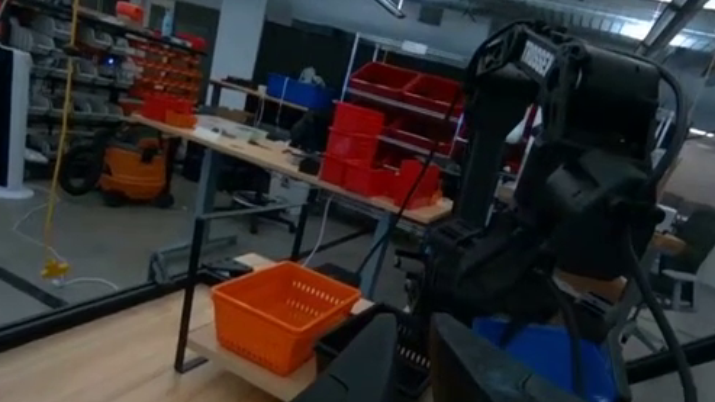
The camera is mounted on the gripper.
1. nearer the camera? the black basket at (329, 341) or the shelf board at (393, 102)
the black basket
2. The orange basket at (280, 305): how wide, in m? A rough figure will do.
about 0.12 m
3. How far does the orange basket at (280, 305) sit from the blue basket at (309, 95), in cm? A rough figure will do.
about 413 cm
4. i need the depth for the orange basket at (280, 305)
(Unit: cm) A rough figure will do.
about 60 cm
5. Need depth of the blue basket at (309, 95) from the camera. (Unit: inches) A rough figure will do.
about 173 in
